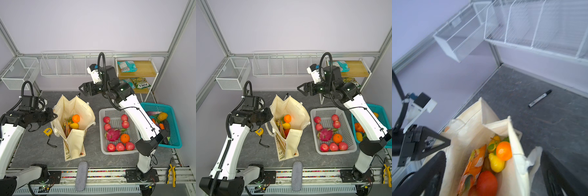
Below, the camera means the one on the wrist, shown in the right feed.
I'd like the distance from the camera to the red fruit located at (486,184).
About 36.0 centimeters.
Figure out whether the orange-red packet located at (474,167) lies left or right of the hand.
Left.
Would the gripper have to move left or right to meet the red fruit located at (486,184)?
Left.
